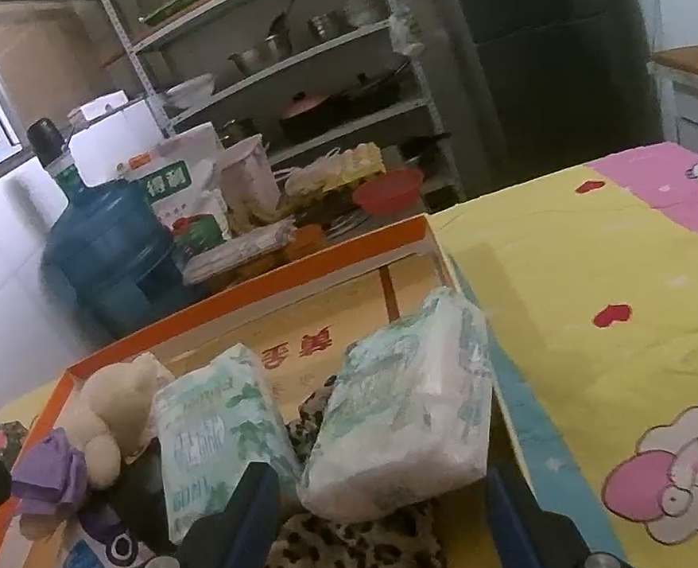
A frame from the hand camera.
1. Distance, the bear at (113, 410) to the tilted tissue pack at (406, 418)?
approximately 147 millimetres
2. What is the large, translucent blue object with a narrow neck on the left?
A large water jug
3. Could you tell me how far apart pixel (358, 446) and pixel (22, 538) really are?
approximately 251 millimetres
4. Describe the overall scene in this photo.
An open box with an orange rim sits on a colorful cloth, holding soft packs, a plush toy and leopard-print fabric, with dark gripper fingers reaching in from the bottom. Behind it are a big water jug, assorted household items and metal shelves with pots and pans.
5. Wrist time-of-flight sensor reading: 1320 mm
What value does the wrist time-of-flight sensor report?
The wrist time-of-flight sensor reports 1320 mm.
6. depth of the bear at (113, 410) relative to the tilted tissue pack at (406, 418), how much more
approximately 72 millimetres
